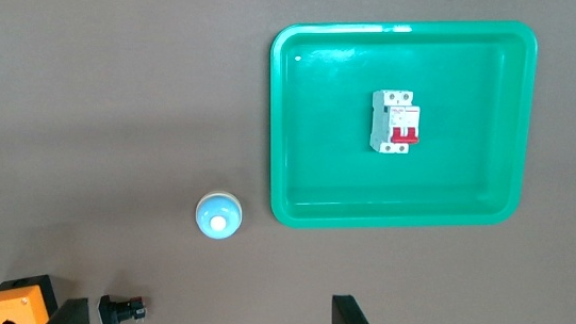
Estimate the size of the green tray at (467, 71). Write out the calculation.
Actual span ≈ 33.4 cm
Opposite edges: (271, 126), (529, 122)
Span in pixels = √((529 − 271)² + (126 − 122)²) = 258 px
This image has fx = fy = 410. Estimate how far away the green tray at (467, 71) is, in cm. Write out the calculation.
Depth = focal length × actual span ÷ span in pixels = 410 × 33.4 ÷ 258 = 53.1 cm
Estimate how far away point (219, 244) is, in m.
0.589
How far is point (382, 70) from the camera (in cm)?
53.9
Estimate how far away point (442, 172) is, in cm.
56.7
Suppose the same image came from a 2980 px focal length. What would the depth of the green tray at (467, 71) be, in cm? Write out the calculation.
Depth = focal length × actual span ÷ span in pixels = 2980 × 33.4 ÷ 258 = 385.8 cm
